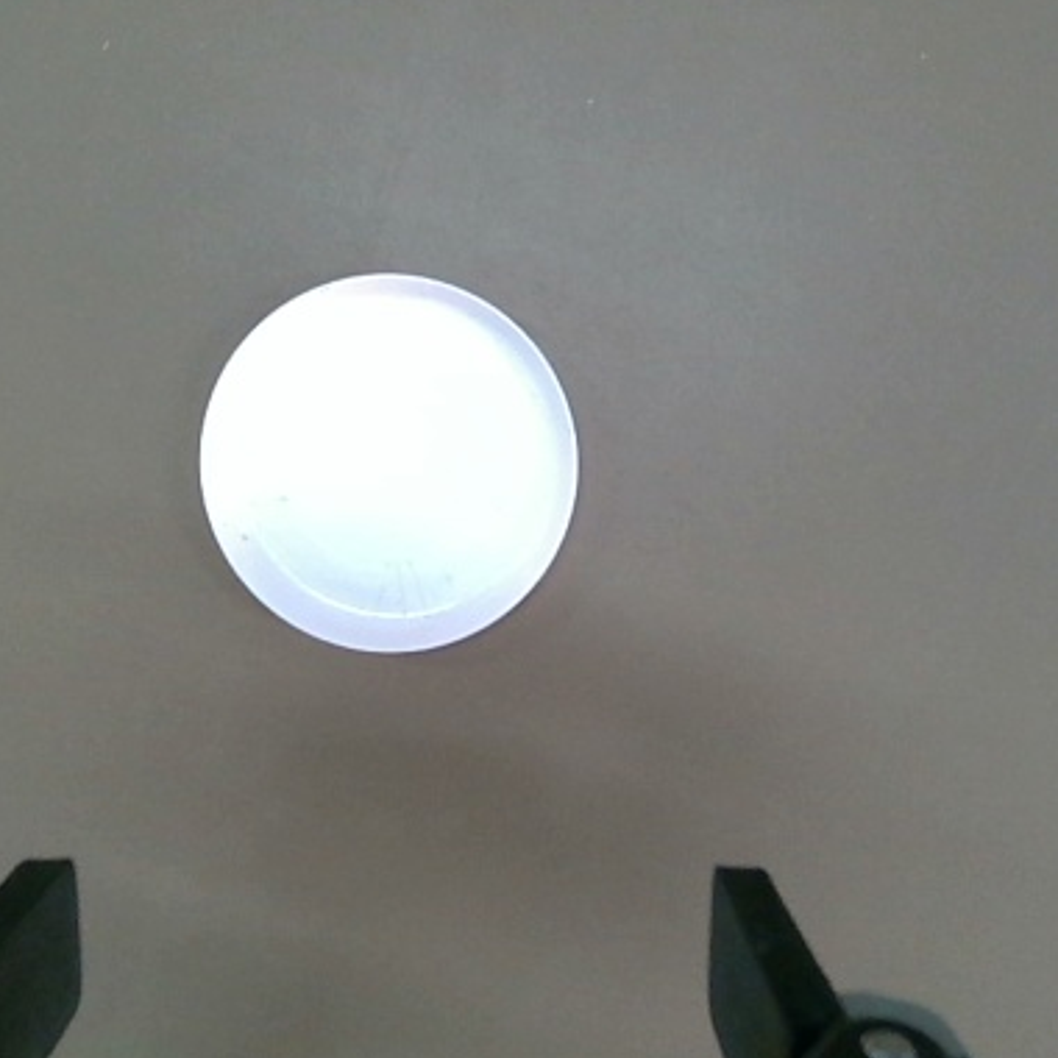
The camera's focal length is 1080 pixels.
Can you estimate how wide the white plate at x=391, y=452 actually is (millimeters)? Number only.
=> 186
Looking at this photo, what's the depth of the white plate at x=391, y=452 (millimeters)? Number only.
=> 542
